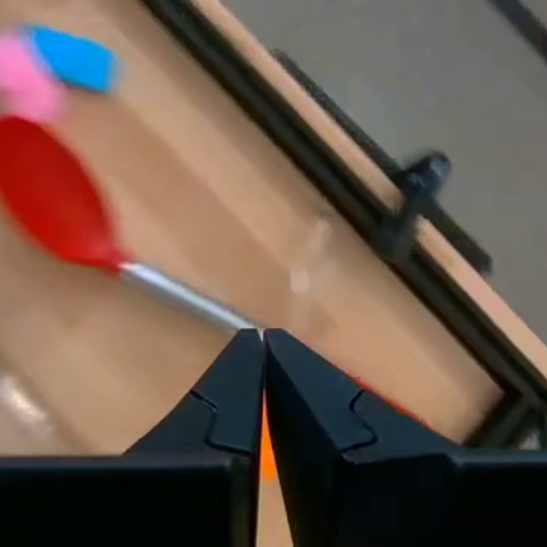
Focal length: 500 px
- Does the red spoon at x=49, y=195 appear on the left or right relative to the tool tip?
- That's left.
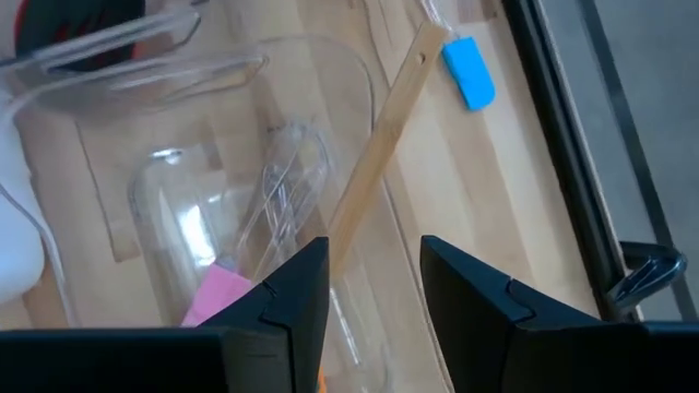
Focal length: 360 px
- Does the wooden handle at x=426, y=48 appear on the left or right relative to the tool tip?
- That's right.
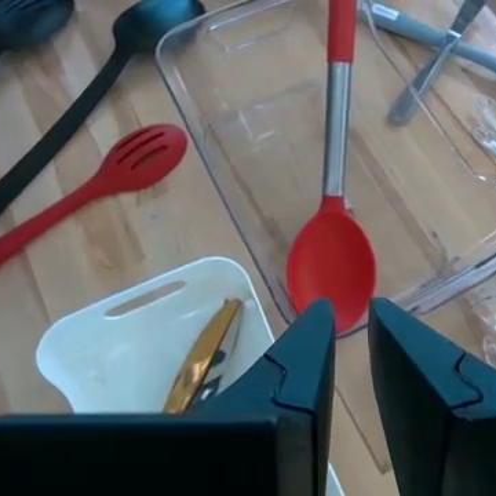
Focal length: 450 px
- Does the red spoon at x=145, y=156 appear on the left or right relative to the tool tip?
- That's left.
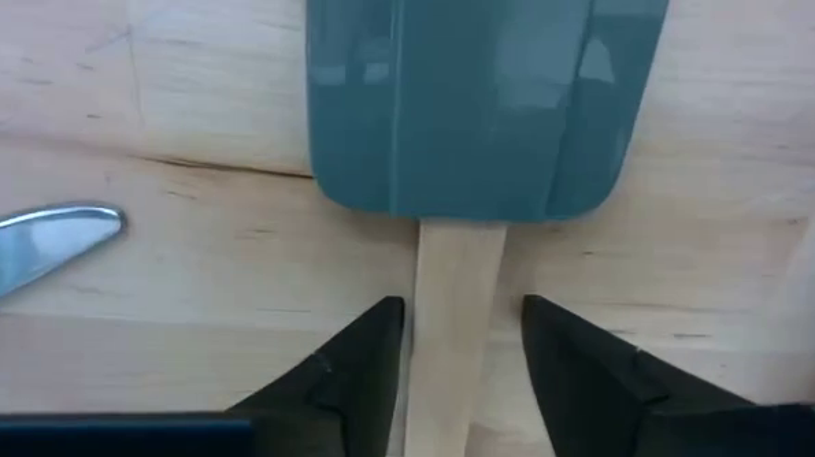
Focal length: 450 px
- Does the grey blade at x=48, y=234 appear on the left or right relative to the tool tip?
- That's left.
